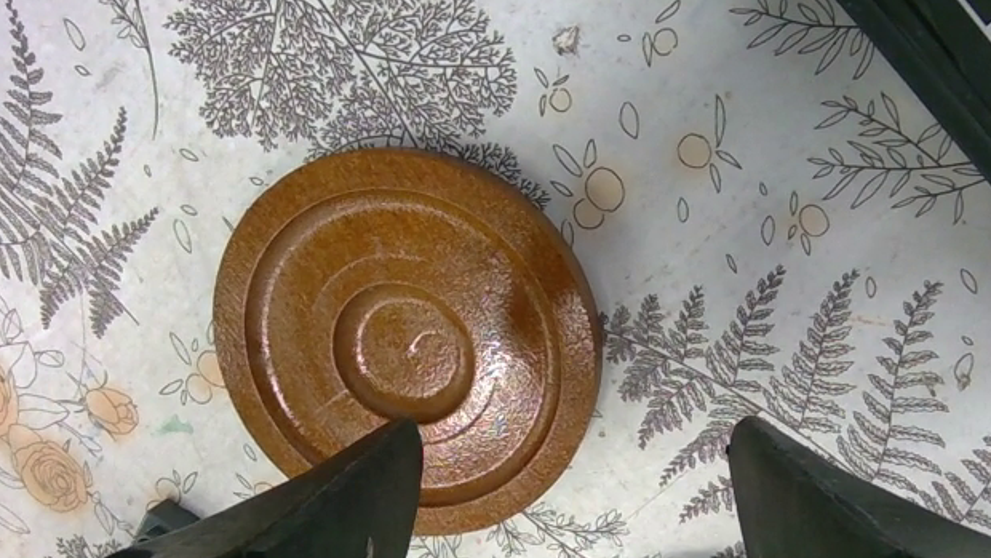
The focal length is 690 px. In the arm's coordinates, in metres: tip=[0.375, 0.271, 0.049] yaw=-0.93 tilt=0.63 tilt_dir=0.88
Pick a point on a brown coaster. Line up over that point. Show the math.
Brown coaster: at (405, 307)
Going straight down, the gripper lands at: (597, 386)
Gap right in the image ≈ -0.053 m
Gap up in the image ≈ 0.019 m
Image right, in the arm's axes = (cos(yaw), sin(yaw)) = (cos(-0.93), sin(-0.93)) = (0.598, -0.802)
Image up, in the arm's axes = (-sin(yaw), cos(yaw)) = (0.802, 0.598)
Move = gap right × image right + gap up × image up = -0.053 × (0.598, -0.802) + 0.019 × (0.802, 0.598) = (-0.016, 0.054) m
Goal = tip + move = (0.375, 0.271) + (-0.016, 0.054) = (0.359, 0.325) m
Distance to move = √((-0.016)² + 0.054²) = 0.056 m
Already lined up (within 0.02 m)? 0.056 ≥ 0.02, so no
